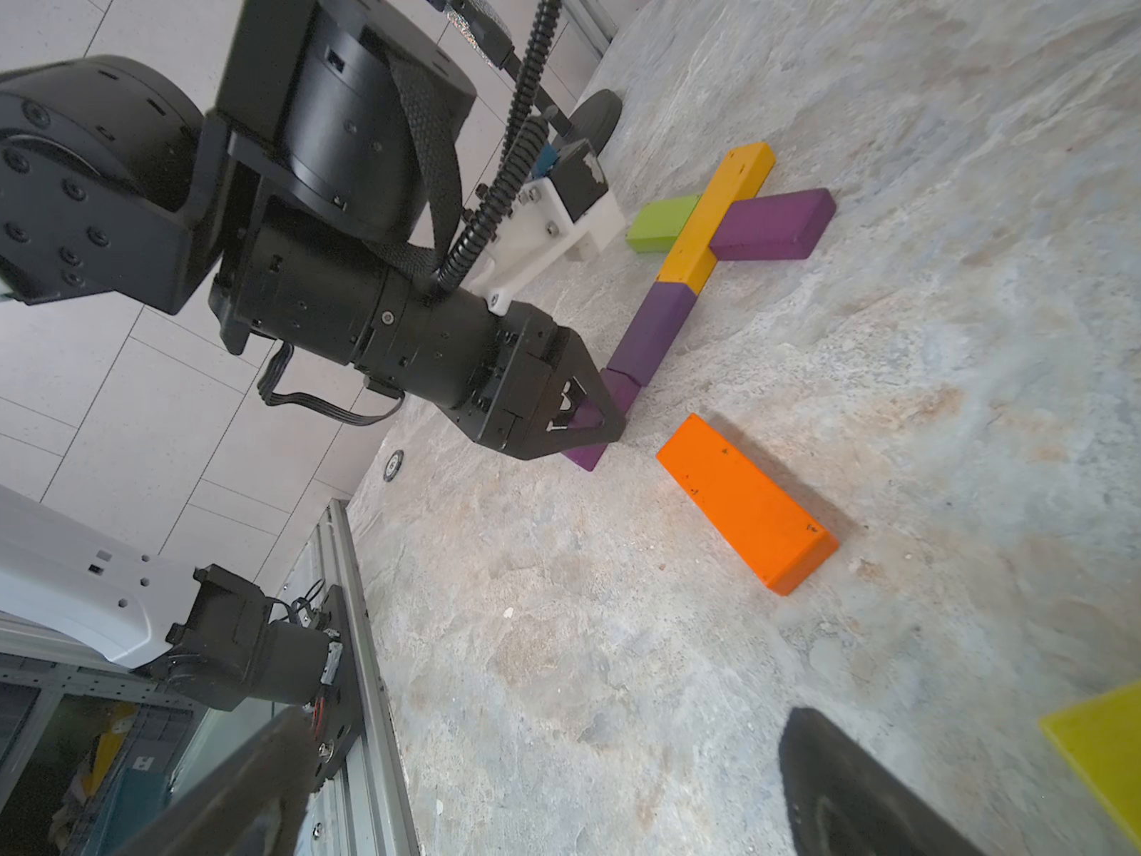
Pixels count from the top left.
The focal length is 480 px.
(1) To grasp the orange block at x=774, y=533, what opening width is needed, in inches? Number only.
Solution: 1.1
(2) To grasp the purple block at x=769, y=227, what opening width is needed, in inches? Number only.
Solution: 1.4
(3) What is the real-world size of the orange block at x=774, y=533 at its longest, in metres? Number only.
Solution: 0.087
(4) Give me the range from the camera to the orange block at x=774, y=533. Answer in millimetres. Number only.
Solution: 188
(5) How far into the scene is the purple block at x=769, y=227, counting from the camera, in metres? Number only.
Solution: 0.258
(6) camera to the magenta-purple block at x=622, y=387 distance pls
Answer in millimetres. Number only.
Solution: 297
